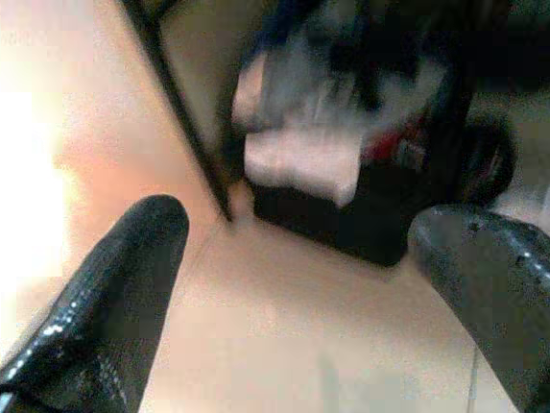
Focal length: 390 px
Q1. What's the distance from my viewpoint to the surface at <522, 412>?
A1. The distance from the camera to the surface at <522, 412> is 7.1 centimeters.

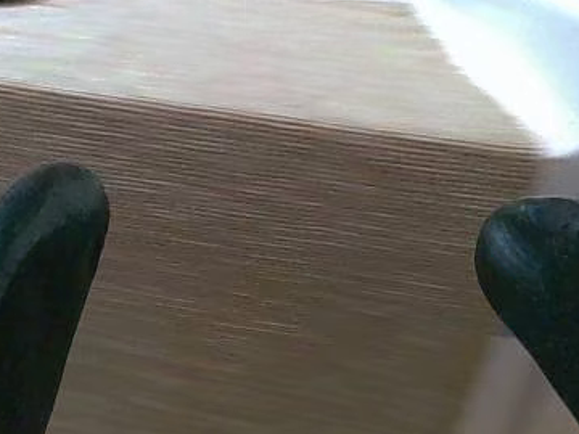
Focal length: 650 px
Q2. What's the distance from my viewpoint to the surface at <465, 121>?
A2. The distance from the camera to the surface at <465, 121> is 18.7 centimeters.

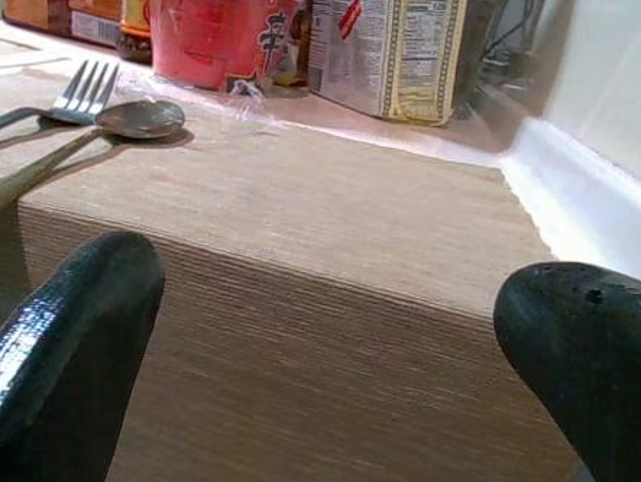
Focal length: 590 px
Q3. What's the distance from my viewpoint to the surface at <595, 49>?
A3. The distance from the camera to the surface at <595, 49> is 35.5 centimeters.

